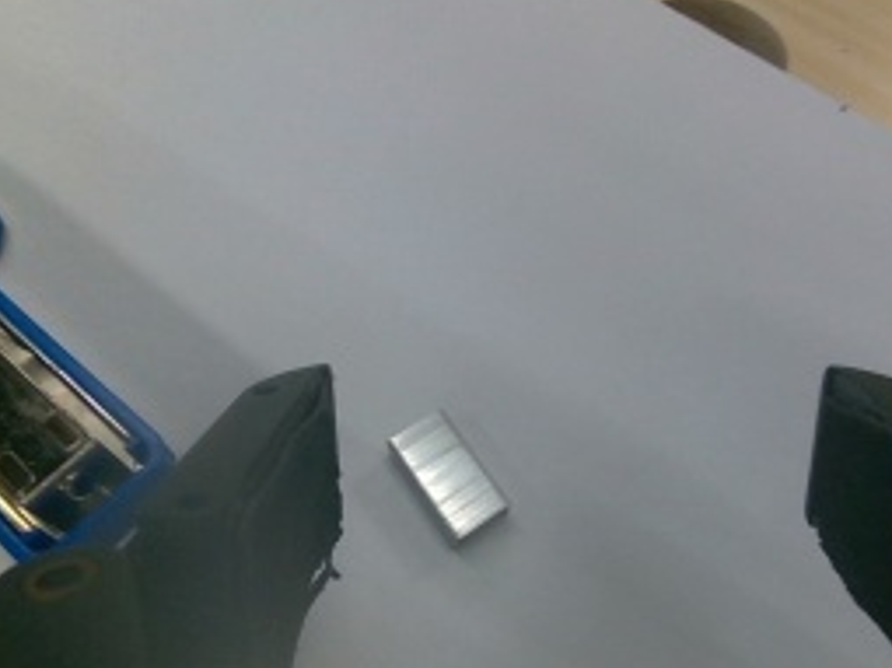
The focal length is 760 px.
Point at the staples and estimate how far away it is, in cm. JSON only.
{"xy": [449, 473], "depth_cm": 14.9}
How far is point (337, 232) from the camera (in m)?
0.176
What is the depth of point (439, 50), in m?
0.203
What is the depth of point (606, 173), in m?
0.189
